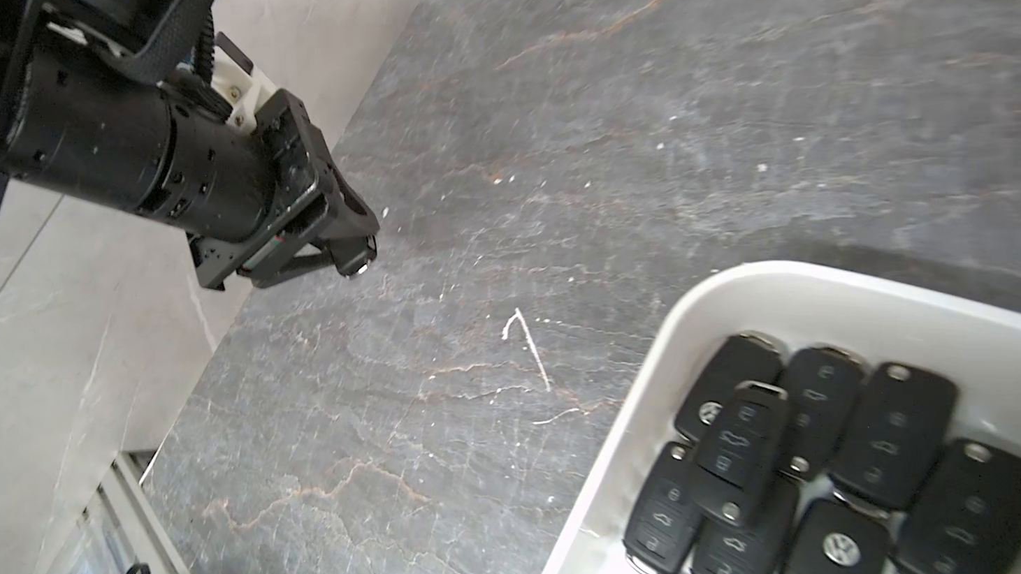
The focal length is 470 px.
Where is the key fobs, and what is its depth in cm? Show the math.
Location: (894, 425)
Edges: (867, 501), (921, 369)
Span in the image = √((921 − 867)² + (501 − 369)²) = 143 px
True span ≈ 6.4 cm
Distance = focal length × true span ÷ span in the image = 470 × 6.4 ÷ 143 = 21.0 cm
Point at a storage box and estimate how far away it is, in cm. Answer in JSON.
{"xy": [880, 309], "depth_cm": 21.0}
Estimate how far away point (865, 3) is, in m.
0.318
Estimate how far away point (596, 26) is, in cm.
43.6
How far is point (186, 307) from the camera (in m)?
0.584
